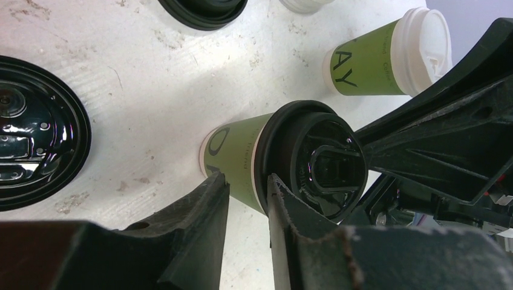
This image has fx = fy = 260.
If the black lid seen at (45,126) and the cup seen at (392,61) swapped places, which one would move leftward in the picture, the black lid seen at (45,126) or the cup seen at (392,61)?
=> the cup
For an observer way out past the cup seen at (392,61) and the black lid seen at (45,126), facing the camera, which would be the background object, the cup seen at (392,61) or the black lid seen at (45,126)?
=> the black lid
If you cropped inward from the right edge of this photo, which would be cut off first, the black lid seen at (45,126) or the cup seen at (392,61)?
=> the cup
In 'the cup seen at (392,61) is ___ the camera than the black lid seen at (45,126)', which phrase, closer to or farther from, would make the sentence right?
=> farther from
